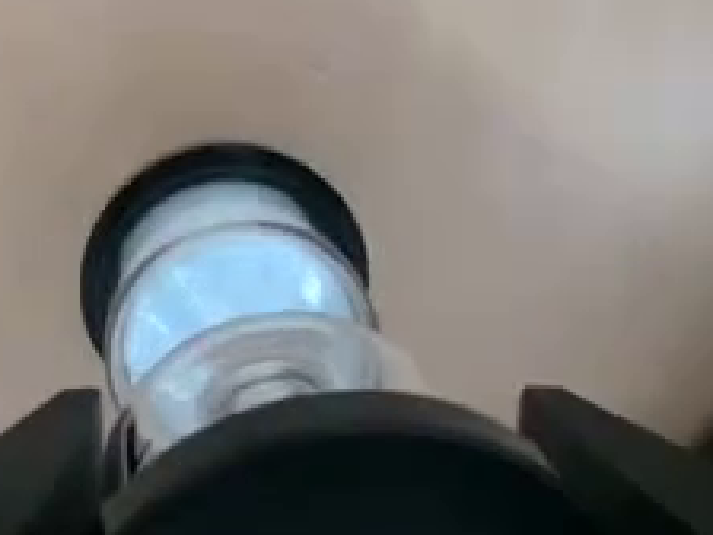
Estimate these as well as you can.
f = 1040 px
[request] Please determine whether the surface at [294, 214] is closer to the camera than the surface at [17, 504]. Format: JSON
[reply] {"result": false}
[request] Quick one: depth of the surface at [23, 272]? Give it in cm. Format: JSON
[reply] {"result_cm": 19.7}
[request] How far into the scene is the surface at [564, 370], counting from the camera? Give it in cm. Format: JSON
[reply] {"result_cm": 22.9}
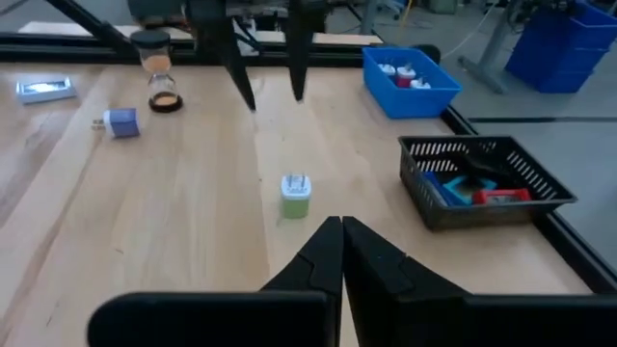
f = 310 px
[request] Please determine whether the surface at [221, 111] is closer to the camera than the surface at [415, 279]. Format: JSON
[reply] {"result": false}
[request] Quick one: depth of the surface at [308, 120]? Give it in cm. Format: JSON
[reply] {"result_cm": 46.2}
[request] How far into the scene is the surface at [104, 289], counting from the camera? Give it in cm. Format: JSON
[reply] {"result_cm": 25.1}
